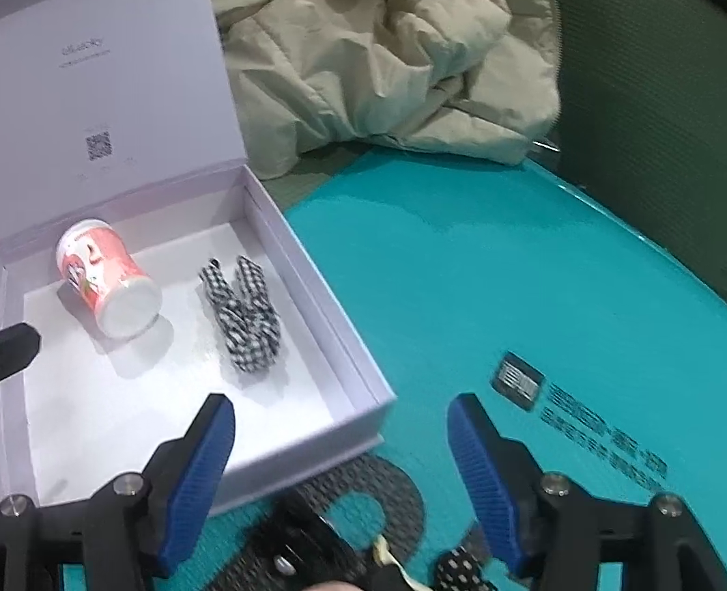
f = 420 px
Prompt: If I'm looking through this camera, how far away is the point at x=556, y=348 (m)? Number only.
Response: 0.321

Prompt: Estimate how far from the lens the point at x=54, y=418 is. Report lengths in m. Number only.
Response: 0.214

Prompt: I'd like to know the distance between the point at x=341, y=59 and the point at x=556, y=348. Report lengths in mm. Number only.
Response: 313

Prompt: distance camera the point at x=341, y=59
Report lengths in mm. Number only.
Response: 336

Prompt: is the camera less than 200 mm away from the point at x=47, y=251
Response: no

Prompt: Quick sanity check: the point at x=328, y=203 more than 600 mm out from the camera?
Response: no

